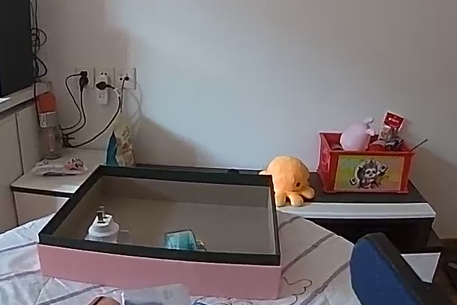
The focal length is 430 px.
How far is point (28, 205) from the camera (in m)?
1.438
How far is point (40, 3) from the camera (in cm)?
167.5
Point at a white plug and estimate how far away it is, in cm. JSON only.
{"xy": [102, 229], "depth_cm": 49.3}
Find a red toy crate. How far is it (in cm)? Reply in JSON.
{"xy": [364, 171], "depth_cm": 138.8}
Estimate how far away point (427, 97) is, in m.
1.495
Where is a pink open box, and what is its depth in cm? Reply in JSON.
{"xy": [157, 268], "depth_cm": 45.3}
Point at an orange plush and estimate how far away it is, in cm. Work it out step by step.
Location: (287, 177)
Edges: (277, 156), (301, 205)
Apparent span = √((301 - 277)² + (205 - 156)²) = 55 px
Physical span ≈ 18.4 cm
Depth = focal length × physical span / apparent span = 430 × 18.4 / 55 = 143.9 cm
